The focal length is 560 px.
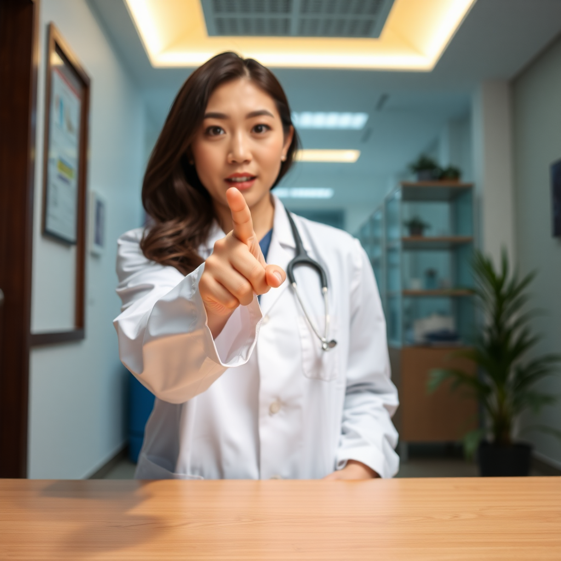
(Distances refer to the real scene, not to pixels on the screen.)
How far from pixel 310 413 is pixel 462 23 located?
10.9 ft

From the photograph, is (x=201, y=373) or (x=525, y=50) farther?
(x=525, y=50)

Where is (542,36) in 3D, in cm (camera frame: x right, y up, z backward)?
(177, 165, -382)

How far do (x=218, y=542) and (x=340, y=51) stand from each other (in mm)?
4248

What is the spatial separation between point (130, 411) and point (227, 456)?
11.6 ft

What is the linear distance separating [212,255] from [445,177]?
4.34 metres

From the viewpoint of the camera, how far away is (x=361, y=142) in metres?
6.86

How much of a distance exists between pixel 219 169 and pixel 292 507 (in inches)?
26.9

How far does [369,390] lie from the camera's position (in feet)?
4.15

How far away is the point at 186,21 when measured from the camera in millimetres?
4051

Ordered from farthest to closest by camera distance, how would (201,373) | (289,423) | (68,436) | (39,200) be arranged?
(68,436) → (39,200) → (289,423) → (201,373)

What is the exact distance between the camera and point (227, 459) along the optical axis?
108cm

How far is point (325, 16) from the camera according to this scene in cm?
365

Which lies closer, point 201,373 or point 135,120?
point 201,373

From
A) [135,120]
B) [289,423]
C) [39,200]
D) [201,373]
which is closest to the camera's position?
[201,373]

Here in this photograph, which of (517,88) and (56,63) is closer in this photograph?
(56,63)

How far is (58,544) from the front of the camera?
57 centimetres

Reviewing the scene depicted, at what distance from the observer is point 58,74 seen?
2.90m

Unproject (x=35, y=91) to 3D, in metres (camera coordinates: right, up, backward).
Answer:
(-1.07, 0.83, -2.48)

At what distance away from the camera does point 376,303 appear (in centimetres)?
130

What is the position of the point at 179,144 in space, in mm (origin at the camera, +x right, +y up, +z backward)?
(-208, 281, -1169)

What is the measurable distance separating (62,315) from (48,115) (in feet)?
3.49

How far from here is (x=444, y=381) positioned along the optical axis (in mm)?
4516
